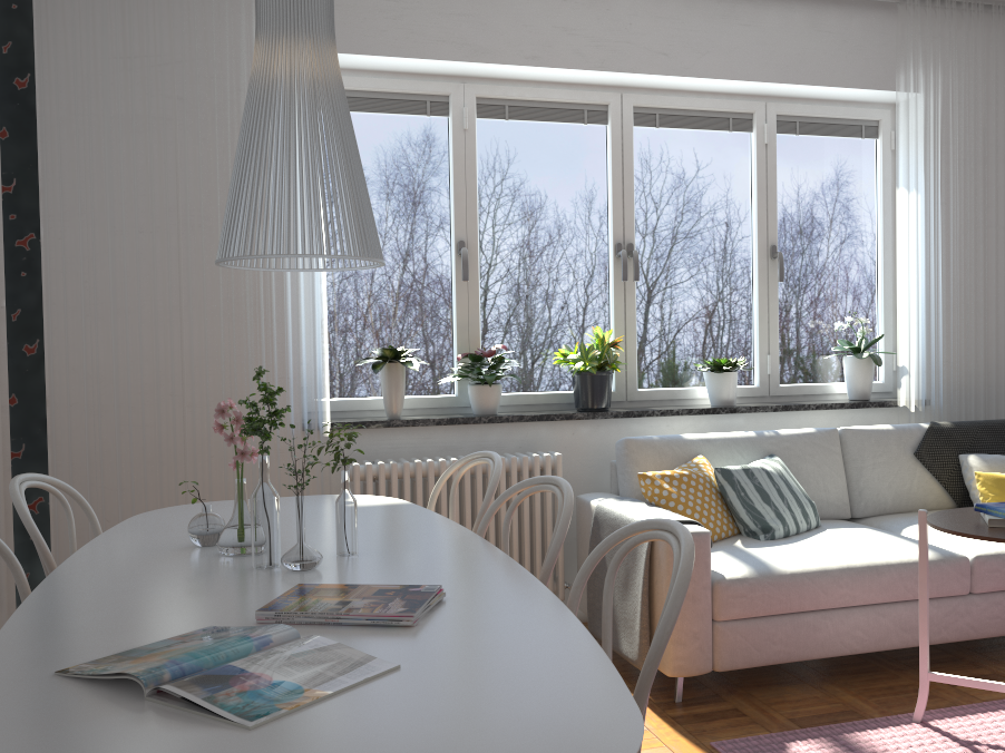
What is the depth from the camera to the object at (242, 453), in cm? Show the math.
Edge pixels: (230, 399), (238, 554)
Real span across the view ≈ 34.8 cm
Span in the image = √((238 − 230)² + (554 − 399)²) = 155 px
Focal length ≈ 990 px
Depth = focal length × real span ÷ span in the image = 990 × 34.8 ÷ 155 = 222.3 cm
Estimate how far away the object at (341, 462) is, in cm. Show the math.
Edge pixels: (326, 433), (356, 549)
Real span across the view ≈ 26.3 cm
Span in the image = √((356 − 326)² + (549 − 433)²) = 120 px
Depth = focal length × real span ÷ span in the image = 990 × 26.3 ÷ 120 = 217.0 cm
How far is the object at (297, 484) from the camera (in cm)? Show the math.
Edge pixels: (308, 423), (309, 569)
Real span across the view ≈ 29.8 cm
Span in the image = √((309 − 308)² + (569 − 423)²) = 146 px
Depth = focal length × real span ÷ span in the image = 990 × 29.8 ÷ 146 = 202.1 cm
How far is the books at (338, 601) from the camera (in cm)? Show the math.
Edge pixels: (267, 603), (434, 605)
Real span across the view ≈ 28.7 cm
Span in the image = √((434 − 267)² + (605 − 603)²) = 167 px
Depth = focal length × real span ÷ span in the image = 990 × 28.7 ÷ 167 = 170.1 cm
